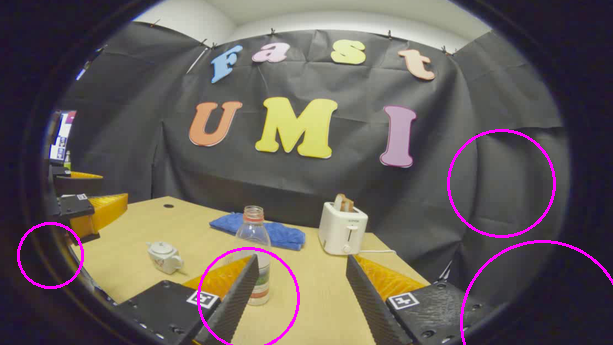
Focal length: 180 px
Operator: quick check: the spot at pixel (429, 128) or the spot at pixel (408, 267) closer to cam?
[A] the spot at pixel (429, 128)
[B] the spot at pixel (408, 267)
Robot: B
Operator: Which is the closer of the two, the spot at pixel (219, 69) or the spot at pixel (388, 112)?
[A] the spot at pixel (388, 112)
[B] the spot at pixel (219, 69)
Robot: A
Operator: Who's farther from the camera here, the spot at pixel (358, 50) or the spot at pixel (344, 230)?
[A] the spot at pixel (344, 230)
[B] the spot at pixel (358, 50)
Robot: B
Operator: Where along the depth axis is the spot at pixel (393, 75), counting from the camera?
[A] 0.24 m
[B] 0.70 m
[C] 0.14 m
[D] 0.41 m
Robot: B
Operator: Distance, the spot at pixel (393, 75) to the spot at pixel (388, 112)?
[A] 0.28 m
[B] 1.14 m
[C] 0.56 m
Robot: A
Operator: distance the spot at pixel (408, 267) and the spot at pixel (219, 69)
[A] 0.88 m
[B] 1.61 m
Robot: B
